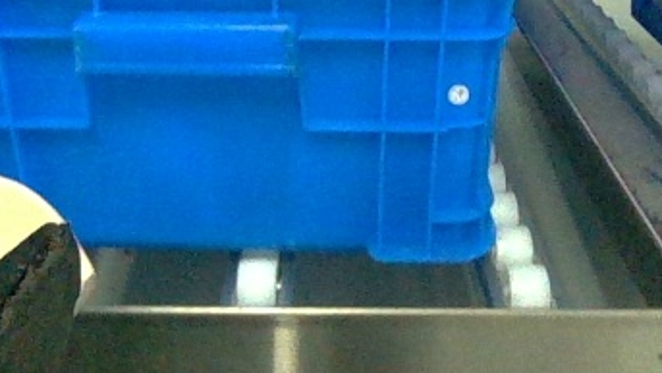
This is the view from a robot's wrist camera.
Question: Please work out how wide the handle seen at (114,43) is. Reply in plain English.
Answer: Close to 28 millimetres.

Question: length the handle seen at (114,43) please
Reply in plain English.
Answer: 102 millimetres or so.

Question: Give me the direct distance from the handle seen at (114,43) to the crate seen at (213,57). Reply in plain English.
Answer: Best guess: 46 millimetres.

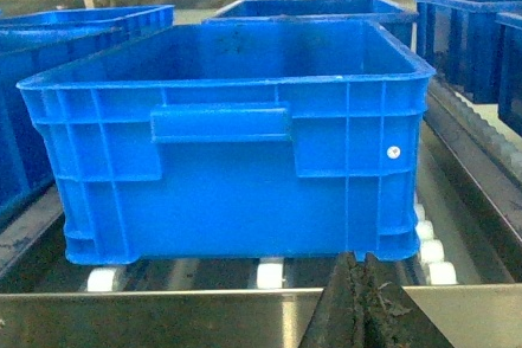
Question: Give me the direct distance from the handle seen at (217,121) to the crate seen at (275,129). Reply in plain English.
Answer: Best guess: 43 millimetres.

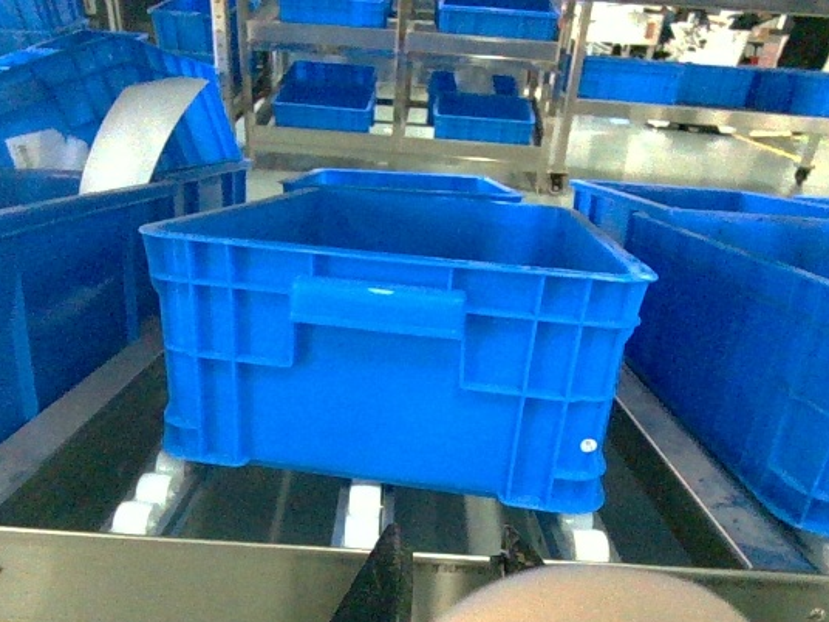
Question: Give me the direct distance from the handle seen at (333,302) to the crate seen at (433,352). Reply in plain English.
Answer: Best guess: 69 millimetres.

